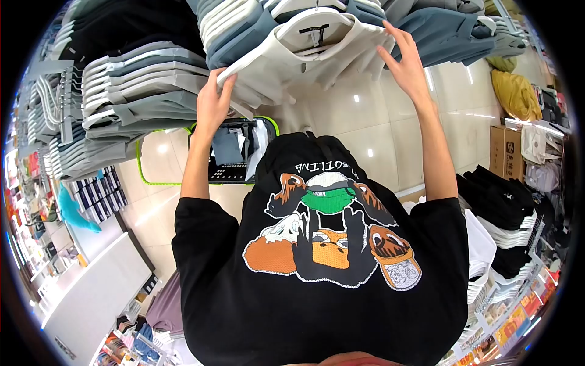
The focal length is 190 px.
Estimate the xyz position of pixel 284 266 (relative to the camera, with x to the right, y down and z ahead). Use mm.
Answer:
(-7, 102, 215)

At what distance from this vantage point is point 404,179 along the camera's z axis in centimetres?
144.2

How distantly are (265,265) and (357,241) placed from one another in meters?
0.120

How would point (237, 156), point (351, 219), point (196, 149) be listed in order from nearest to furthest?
point (351, 219), point (196, 149), point (237, 156)

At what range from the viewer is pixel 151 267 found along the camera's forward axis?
5.913ft

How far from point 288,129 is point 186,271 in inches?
47.32

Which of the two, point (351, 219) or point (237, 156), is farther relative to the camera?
point (237, 156)

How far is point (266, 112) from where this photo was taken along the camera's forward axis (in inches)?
49.88

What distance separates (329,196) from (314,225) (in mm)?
82

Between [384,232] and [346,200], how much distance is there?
8.0 cm

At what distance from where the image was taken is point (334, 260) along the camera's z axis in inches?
7.90

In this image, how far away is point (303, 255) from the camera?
21.8 centimetres

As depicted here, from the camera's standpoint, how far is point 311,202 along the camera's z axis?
29.6 cm

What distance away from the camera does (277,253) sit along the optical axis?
9.37 inches

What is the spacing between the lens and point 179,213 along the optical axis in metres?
0.355

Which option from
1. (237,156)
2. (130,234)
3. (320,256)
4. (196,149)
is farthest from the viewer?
(130,234)

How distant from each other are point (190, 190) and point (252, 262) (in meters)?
0.217

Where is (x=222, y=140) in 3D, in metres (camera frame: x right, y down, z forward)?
(-0.423, -0.265, 1.094)

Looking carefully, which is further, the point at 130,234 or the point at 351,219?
the point at 130,234

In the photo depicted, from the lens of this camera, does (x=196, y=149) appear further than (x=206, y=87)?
Yes

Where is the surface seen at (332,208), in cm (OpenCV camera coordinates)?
(6.6, 4.0, 28.6)

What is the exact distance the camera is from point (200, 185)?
0.364 meters

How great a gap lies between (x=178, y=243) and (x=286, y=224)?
0.718ft
